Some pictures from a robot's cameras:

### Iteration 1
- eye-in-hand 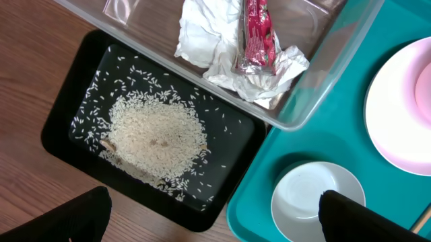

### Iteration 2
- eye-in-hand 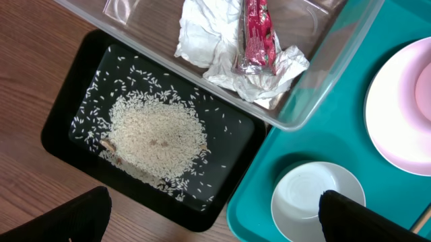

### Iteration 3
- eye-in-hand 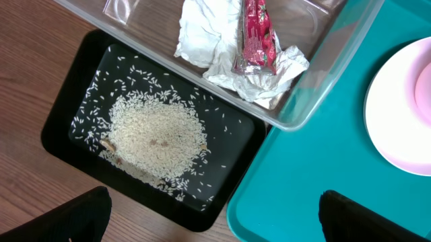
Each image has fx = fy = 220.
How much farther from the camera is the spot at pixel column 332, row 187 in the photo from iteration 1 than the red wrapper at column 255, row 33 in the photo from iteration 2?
63 millimetres
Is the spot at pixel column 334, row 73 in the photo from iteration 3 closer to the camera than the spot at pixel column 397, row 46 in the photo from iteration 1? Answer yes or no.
yes
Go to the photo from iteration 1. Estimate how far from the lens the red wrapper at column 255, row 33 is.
approx. 260 millimetres
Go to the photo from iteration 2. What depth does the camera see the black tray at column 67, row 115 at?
approx. 322 millimetres
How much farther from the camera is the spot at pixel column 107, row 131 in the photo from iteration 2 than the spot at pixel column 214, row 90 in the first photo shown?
78 millimetres
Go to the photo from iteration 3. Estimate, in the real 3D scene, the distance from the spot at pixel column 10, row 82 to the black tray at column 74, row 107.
approx. 113 millimetres
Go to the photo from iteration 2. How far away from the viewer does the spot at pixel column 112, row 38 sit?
approx. 308 millimetres
